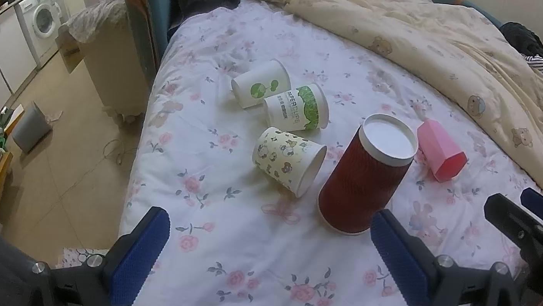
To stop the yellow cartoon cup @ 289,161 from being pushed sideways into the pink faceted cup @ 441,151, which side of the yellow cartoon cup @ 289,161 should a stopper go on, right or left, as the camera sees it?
Right
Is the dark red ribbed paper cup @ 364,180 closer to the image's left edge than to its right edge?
No
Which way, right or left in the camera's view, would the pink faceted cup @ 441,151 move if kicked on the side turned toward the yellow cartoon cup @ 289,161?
Right
